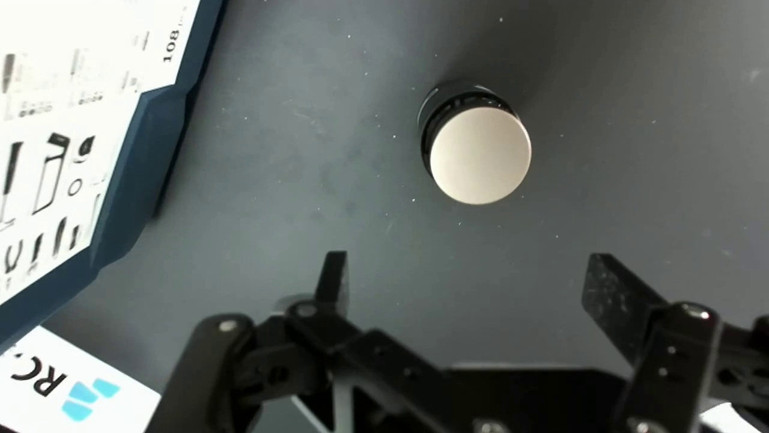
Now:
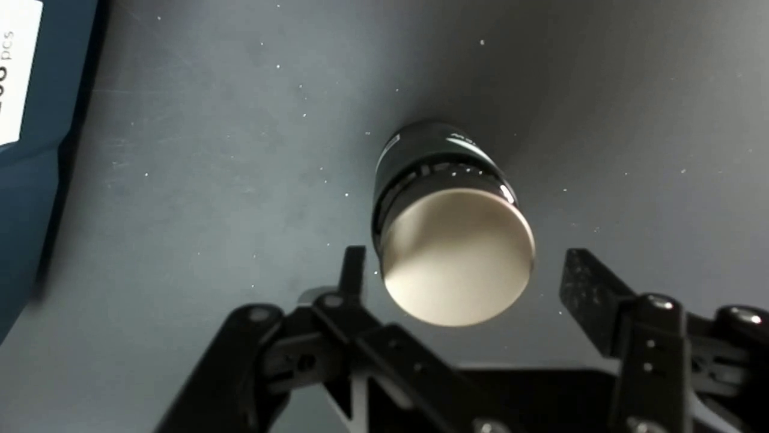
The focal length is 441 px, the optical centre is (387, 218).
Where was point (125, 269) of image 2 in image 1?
[223, 193]
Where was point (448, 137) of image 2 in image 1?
[475, 85]
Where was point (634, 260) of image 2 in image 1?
[618, 193]
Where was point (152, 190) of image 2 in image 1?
[248, 131]
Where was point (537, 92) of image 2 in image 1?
[542, 57]
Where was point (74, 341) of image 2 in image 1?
[179, 252]
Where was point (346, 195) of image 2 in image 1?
[394, 136]
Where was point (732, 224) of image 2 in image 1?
[696, 164]
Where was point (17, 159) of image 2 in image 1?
[169, 98]
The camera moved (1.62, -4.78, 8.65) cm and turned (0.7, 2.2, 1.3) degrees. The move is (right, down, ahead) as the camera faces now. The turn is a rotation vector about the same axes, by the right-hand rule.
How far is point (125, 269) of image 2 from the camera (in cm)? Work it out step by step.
Same point in image 1: (223, 193)
Lens distortion: small
With the camera's turn undone = (223, 193) rotated by (-0.7, -2.2, -1.3) degrees = (203, 202)
Disparity in x = 203 - 125 = 78 px
Pixels from centre = 203 - 387 = -184 px
Depth = (focal length * move right - pixels from centre * move ahead) / disparity = (441 * 1.62 - (-184) * 8.65) / 78 = (714.42 - (-1591.6)) / 78 = 2306.02 / 78 = 29.6 cm
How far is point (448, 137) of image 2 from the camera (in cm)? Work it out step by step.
Same point in image 1: (475, 85)
Lens distortion: small
With the camera's turn undone = (475, 85) rotated by (-0.7, -2.2, -1.3) degrees = (454, 90)
Disparity in y = 90 - 137 = -47 px
Pixels from centre = 90 - 218 = -128 px
Depth = (focal length * move down - pixels from centre * move ahead) / disparity = (441 * (-4.78) - (-128) * 8.65) / (-47) = (-2107.98 - (-1107.2)) / (-47) = -1000.78 / (-47) = 21.3 cm
